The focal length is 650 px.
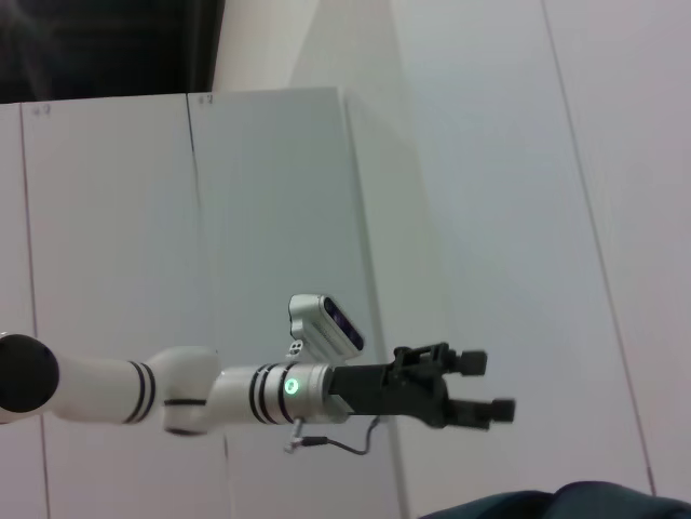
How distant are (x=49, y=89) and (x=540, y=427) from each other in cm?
462.7

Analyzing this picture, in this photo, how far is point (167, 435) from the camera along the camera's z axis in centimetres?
148.4

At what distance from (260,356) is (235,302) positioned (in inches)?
5.57

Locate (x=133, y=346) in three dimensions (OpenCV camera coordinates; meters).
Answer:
(-0.504, 0.194, 1.511)

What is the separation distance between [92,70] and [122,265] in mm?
3606

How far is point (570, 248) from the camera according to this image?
79.9 centimetres

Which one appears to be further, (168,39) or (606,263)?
(168,39)

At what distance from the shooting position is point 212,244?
1.576 meters

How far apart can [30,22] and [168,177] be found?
378.7 cm

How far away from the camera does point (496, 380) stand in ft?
3.288

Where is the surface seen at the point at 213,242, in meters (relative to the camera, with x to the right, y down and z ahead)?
(-0.336, -0.046, 1.577)

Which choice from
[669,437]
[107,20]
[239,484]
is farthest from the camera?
[107,20]

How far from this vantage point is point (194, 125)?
162.3cm

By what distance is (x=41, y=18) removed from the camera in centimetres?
459.8

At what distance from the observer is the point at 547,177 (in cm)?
82.9

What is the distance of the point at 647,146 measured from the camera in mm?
670

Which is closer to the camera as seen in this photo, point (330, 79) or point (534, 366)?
point (534, 366)

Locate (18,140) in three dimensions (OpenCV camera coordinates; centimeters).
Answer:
(-79.1, -28.9, 156.5)

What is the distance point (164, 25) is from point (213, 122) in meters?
3.391

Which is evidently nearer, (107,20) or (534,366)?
(534,366)

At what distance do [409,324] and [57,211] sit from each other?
2.863 feet

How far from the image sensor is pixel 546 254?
0.846 meters

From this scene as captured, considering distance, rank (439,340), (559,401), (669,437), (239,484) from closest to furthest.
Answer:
1. (669,437)
2. (559,401)
3. (439,340)
4. (239,484)
